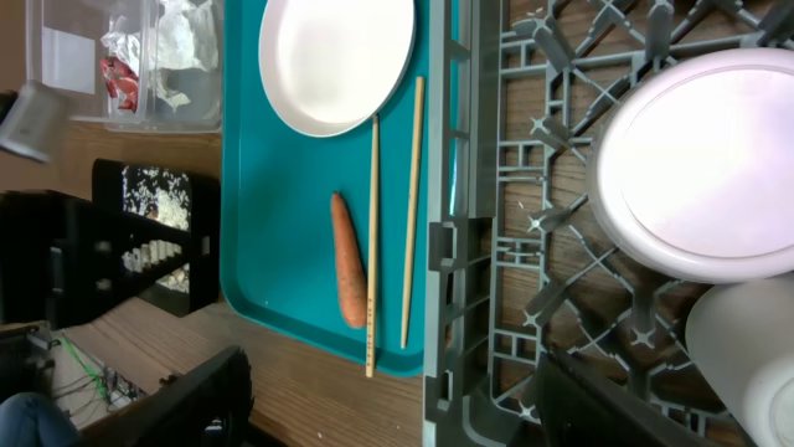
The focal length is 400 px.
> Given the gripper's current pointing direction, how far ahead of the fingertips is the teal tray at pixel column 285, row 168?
0.352 m
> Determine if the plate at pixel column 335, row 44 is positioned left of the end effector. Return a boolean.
True
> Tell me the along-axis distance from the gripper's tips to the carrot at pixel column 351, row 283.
0.242 m
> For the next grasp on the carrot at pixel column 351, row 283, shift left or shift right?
Left
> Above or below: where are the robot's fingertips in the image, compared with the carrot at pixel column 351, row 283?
Below
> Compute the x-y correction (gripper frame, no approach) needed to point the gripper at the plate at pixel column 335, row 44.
Left: 0.059 m; up: 0.066 m
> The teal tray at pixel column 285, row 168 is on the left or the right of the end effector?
Left
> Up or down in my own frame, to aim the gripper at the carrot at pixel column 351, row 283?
Down
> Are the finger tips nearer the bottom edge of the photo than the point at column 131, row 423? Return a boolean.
False
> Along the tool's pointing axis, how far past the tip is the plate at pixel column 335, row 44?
0.353 m
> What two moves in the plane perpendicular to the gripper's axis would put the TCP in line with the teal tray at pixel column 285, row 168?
Left: 0.120 m; down: 0.058 m
